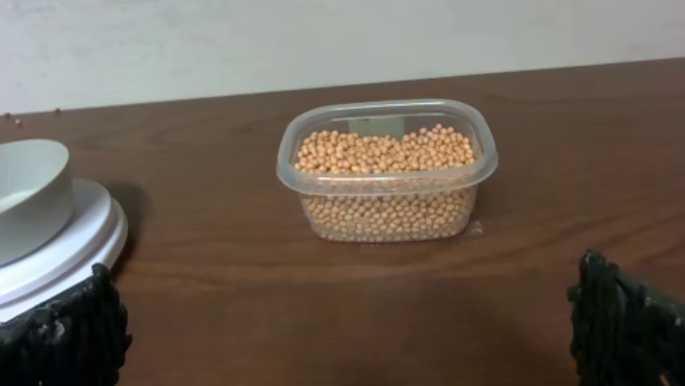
Advance the TCP 30 centimetres along its approach direction: would it remain short of the bowl at x=3, y=212? True or false?

False.

To grab the bowl at x=3, y=212, do I steer left or right?

My answer: left.

